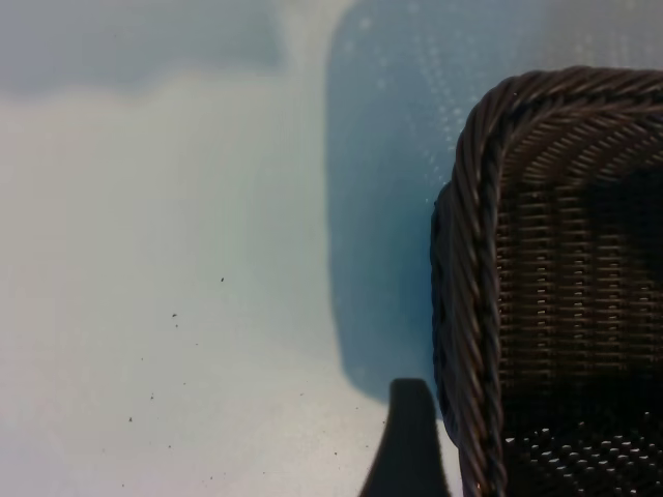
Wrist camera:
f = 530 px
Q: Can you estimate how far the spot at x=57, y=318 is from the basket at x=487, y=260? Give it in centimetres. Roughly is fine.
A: ~16 cm.
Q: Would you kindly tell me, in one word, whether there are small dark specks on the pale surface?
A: Yes
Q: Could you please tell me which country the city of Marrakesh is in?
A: Morocco
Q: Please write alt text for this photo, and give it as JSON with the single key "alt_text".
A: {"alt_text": "A dark brown woven basket at the right of a pale surface scattered with small dark specks, with a blurry dark gripper finger at the bottom edge."}
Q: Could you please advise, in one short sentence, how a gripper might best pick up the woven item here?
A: Grip it firmly but gently by its thick braided rim, and lift it slowly and level.
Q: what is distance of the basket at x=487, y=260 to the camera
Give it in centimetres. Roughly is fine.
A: ~19 cm.
